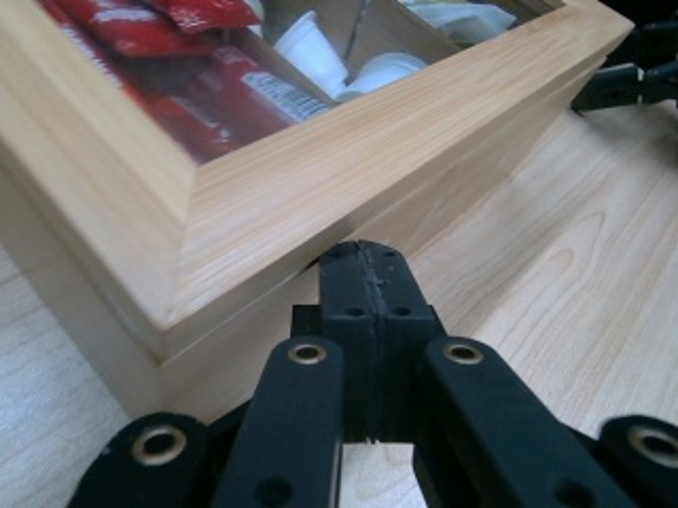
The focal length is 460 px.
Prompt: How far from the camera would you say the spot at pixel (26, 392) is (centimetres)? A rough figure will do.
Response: about 13 cm

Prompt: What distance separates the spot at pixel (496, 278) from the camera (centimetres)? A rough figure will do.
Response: about 22 cm

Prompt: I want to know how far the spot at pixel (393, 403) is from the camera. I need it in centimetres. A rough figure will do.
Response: about 8 cm

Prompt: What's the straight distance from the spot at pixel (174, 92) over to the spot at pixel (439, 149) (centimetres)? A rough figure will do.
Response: about 7 cm

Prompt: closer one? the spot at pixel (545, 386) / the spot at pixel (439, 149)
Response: the spot at pixel (439, 149)

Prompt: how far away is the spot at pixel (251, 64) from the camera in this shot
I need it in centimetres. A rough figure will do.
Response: about 13 cm

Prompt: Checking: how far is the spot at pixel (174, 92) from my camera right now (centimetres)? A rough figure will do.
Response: about 13 cm

